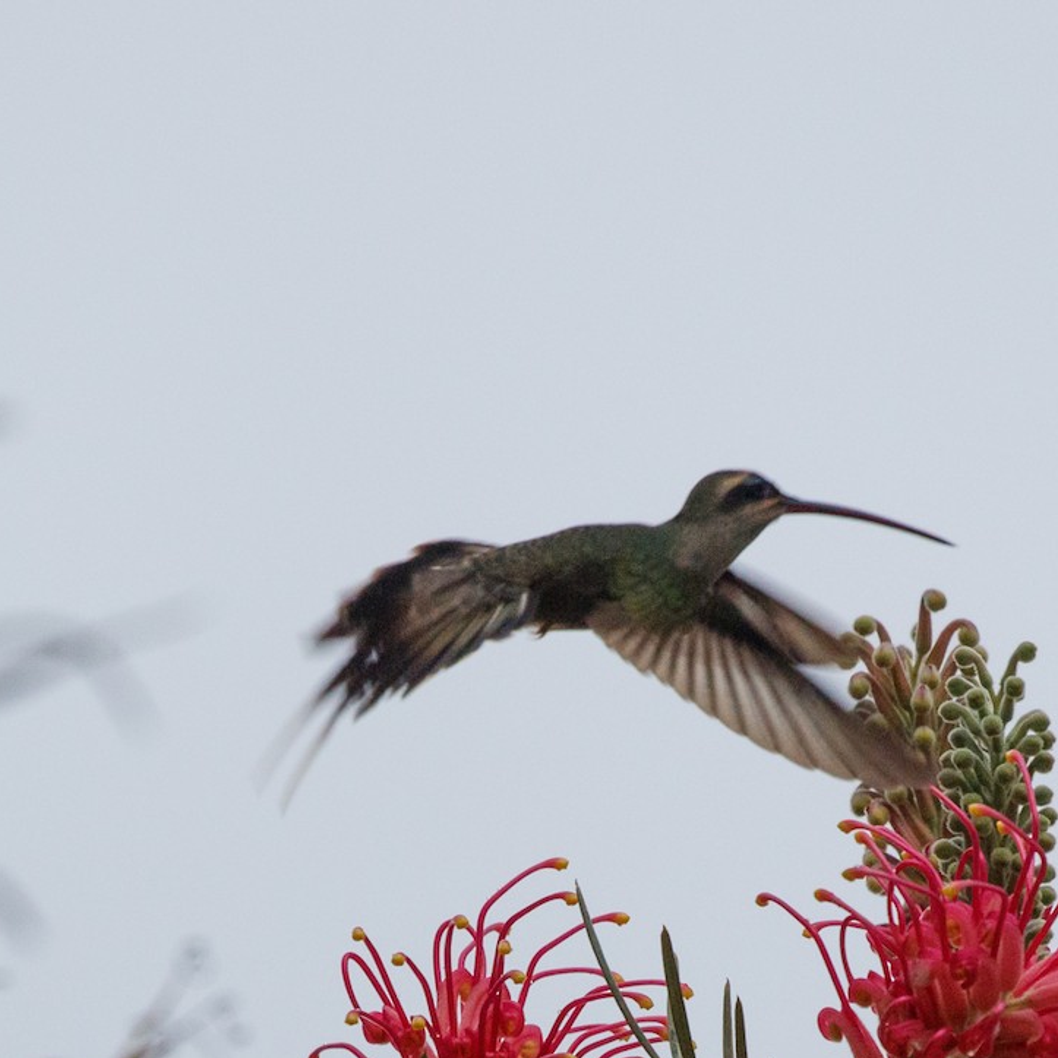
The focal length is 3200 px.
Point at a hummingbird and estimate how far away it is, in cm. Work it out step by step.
Position in the image: (631, 616)
Endpoints: (353, 596), (853, 648)
Apparent size = sqrt((853 - 353)^2 + (648 - 596)^2) = 503 px
True size: about 9.4 cm
Distance = focal length * true size / apparent size = 3200 * 9.4 / 503 = 59.8 cm
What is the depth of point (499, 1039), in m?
0.40
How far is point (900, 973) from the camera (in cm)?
38.9
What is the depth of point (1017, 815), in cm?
40.3
